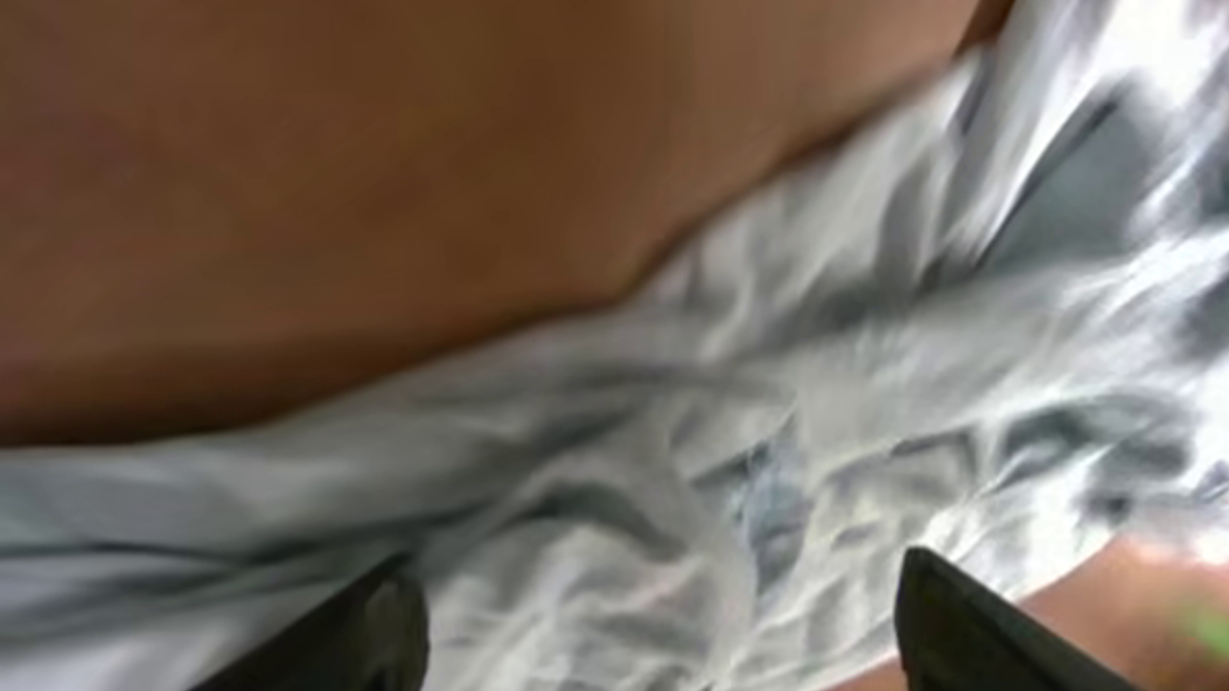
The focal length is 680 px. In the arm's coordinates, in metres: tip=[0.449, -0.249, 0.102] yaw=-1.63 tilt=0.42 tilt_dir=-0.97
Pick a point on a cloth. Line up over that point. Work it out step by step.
Cloth: at (970, 353)
Where the gripper would land: (538, 394)
Offset right in the image: about 0.148 m
Offset up in the image: about 0.005 m
Image right, in the arm's axes = (cos(yaw), sin(yaw)) = (cos(-1.63), sin(-1.63)) = (-0.059, -0.998)
Image up, in the arm's axes = (-sin(yaw), cos(yaw)) = (0.998, -0.059)
Move = offset right * image right + offset up * image up = 0.148 * (-0.059, -0.998) + 0.005 * (0.998, -0.059) = (-0.004, -0.148) m
Goal = tip + move = (0.449, -0.249) + (-0.004, -0.148) = (0.445, -0.397) m
Length of the move = sqrt((-0.004)^2 + (-0.148)^2) = 0.148 m
Lined up before moving (within 0.02 m)? 0.148 >= 0.02, so no
